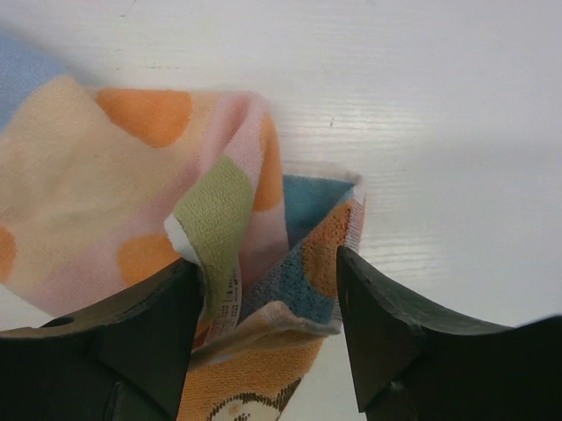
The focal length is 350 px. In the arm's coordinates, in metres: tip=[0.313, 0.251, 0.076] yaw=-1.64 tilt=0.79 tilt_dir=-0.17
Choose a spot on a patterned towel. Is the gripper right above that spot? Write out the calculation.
Patterned towel: at (124, 181)
Spot straight below the gripper: (267, 247)
Offset right in the image ≈ -0.065 m
Offset up in the image ≈ 0.034 m
Image right, in the arm's axes = (cos(yaw), sin(yaw)) = (cos(-1.64), sin(-1.64)) = (-0.069, -0.998)
Image up, in the arm's axes = (-sin(yaw), cos(yaw)) = (0.998, -0.069)
Move = offset right × image right + offset up × image up = -0.065 × (-0.069, -0.998) + 0.034 × (0.998, -0.069) = (0.038, 0.063) m
New position = tip + move = (0.313, 0.251) + (0.038, 0.063) = (0.351, 0.314) m
Length of the move = √(0.038² + 0.063²) = 0.074 m
Lined up (within 0.02 m)? 0.074 ≥ 0.02, so no
